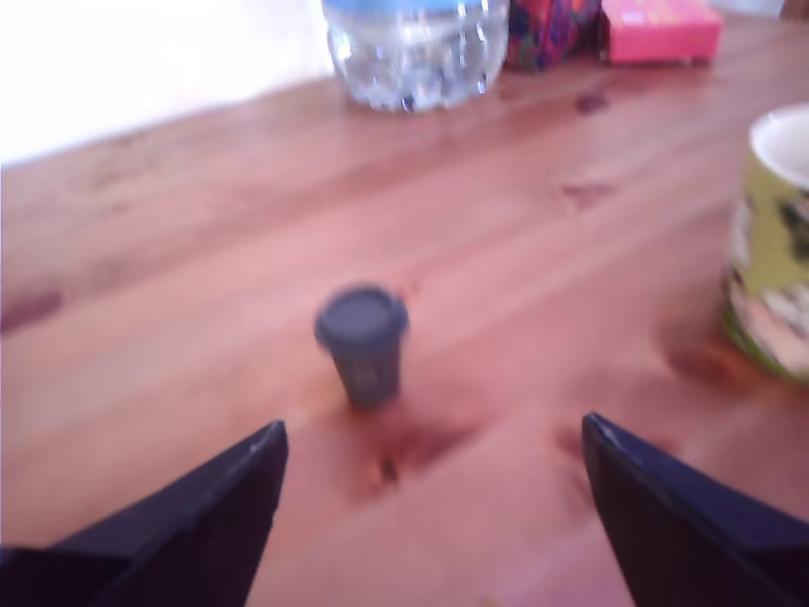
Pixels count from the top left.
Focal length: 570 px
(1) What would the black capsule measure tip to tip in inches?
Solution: 2 inches
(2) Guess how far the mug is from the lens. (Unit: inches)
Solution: 8 inches
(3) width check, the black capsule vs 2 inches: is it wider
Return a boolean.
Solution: false
